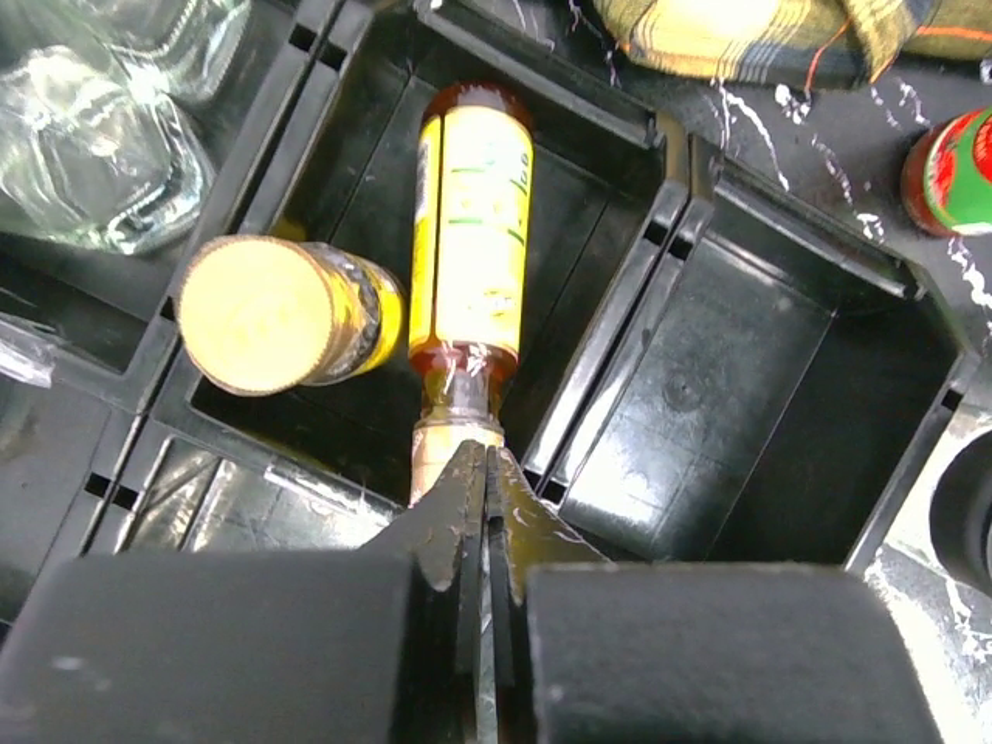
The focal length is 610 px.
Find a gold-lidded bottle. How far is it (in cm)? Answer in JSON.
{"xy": [476, 148], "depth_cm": 20.8}
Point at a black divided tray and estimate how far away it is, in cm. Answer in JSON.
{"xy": [101, 303], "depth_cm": 25.3}
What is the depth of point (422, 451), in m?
0.19
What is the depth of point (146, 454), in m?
0.19
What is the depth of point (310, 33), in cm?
17.6
